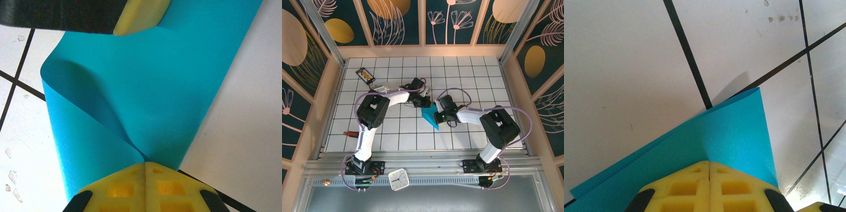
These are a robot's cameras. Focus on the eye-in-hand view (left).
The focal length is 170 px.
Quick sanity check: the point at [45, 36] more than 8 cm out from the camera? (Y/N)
Y
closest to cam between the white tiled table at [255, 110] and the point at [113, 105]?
white tiled table at [255, 110]
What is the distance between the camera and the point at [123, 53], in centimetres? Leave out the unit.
9.9
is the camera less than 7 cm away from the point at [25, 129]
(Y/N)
N
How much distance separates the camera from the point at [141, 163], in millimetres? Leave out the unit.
87
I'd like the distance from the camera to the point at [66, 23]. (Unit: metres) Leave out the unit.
0.057
